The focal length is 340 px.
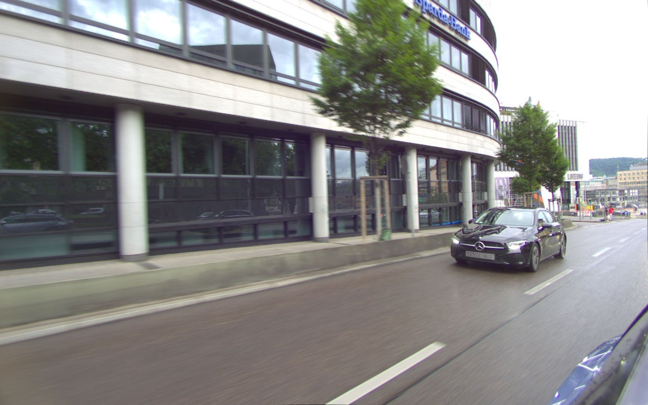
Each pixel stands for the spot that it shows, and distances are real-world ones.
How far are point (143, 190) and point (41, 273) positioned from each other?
3202 millimetres

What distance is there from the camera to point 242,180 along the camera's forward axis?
13037mm

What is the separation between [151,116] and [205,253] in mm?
4556

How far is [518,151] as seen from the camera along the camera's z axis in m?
19.3

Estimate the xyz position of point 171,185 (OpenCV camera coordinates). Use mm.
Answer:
(-4972, -410, 11228)

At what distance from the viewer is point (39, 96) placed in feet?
29.0

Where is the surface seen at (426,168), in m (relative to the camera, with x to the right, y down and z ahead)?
(7.19, -1.94, 22.62)

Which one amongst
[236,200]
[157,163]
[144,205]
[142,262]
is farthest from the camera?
[157,163]

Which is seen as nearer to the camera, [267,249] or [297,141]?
[267,249]

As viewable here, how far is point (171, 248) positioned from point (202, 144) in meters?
4.16

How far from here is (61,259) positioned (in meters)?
9.20

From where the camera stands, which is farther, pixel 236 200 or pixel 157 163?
pixel 157 163

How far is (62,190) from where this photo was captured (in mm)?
9257

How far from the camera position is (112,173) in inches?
397

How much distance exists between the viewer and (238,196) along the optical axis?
507 inches

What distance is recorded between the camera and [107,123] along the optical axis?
10.0 meters

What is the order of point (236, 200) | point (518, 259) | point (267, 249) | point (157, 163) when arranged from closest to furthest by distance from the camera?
point (518, 259) < point (267, 249) < point (236, 200) < point (157, 163)

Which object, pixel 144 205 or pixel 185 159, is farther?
pixel 185 159

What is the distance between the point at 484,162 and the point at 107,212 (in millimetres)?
30041

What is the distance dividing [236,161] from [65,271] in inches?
392

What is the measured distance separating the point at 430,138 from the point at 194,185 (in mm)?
13921

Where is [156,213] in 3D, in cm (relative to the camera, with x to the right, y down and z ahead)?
(-530, 47, 1090)

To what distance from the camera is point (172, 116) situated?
1117 cm
